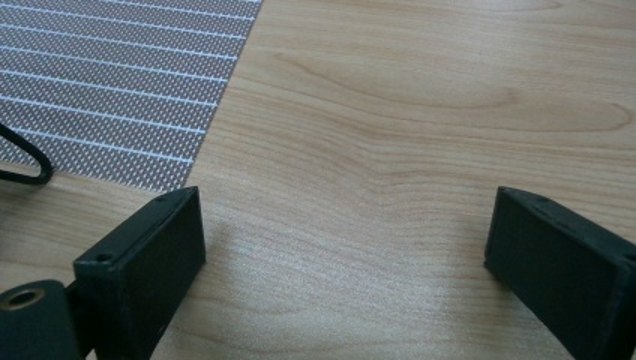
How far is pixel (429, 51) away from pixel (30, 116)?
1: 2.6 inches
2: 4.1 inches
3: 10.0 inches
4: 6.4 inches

4: 6.4 inches

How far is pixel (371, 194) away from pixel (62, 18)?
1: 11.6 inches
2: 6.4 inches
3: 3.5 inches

2: 6.4 inches

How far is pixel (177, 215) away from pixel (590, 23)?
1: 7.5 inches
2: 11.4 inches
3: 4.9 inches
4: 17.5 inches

1: 7.5 inches

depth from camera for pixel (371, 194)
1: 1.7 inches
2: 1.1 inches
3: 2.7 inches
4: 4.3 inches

4: 4.3 inches

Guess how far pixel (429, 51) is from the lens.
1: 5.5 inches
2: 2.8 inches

1: 5.5 inches

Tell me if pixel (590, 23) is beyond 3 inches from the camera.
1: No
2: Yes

2: Yes

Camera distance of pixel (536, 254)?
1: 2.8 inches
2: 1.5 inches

1: 2.8 inches

